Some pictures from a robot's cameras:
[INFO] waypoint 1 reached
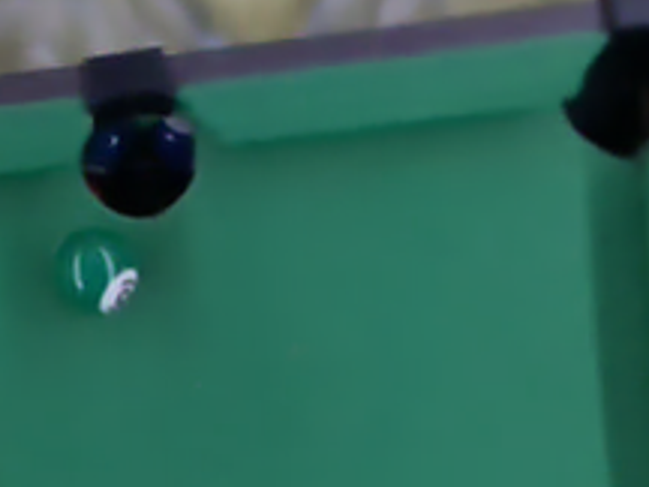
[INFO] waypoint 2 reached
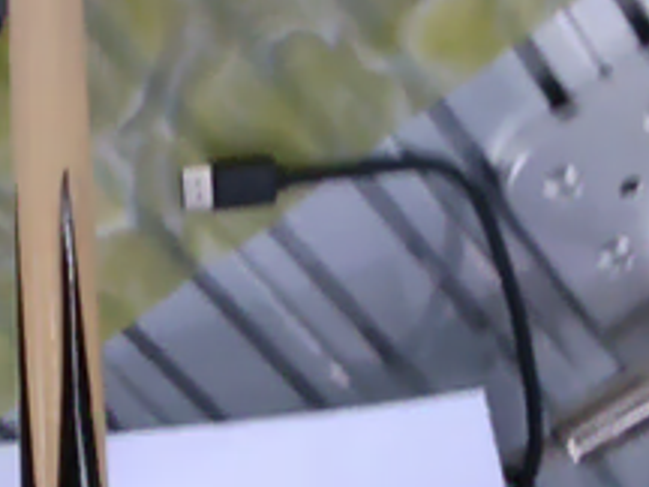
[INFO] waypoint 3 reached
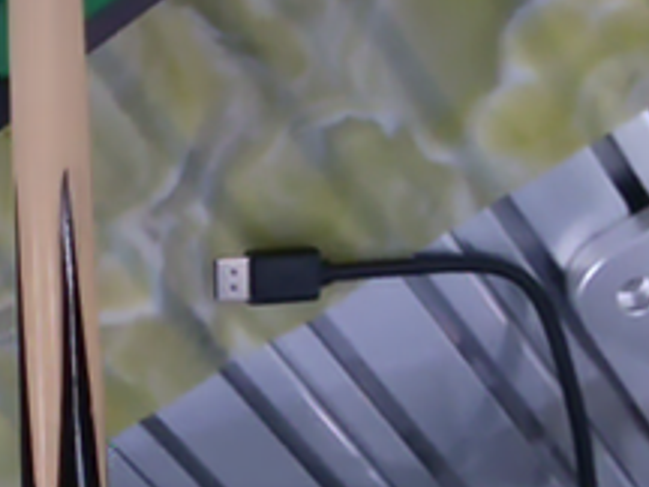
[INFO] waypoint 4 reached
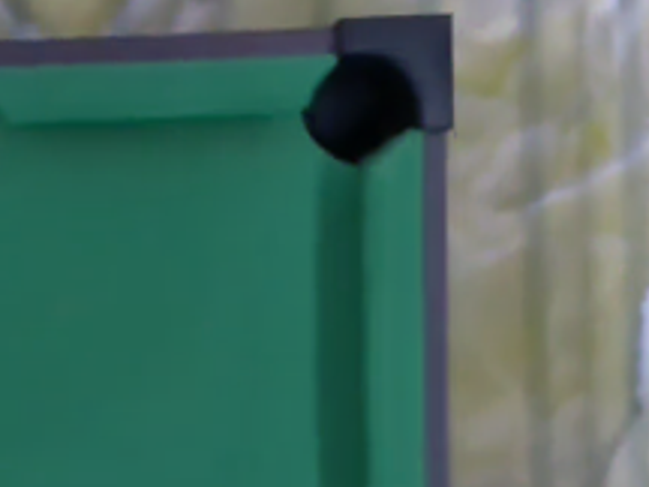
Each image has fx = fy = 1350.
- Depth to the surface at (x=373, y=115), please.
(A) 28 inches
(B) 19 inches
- (B) 19 inches
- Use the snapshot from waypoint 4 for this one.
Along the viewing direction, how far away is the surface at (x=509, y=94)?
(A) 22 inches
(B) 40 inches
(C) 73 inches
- (A) 22 inches
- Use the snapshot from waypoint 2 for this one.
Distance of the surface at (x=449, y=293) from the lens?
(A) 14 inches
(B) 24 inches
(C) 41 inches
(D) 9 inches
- (B) 24 inches
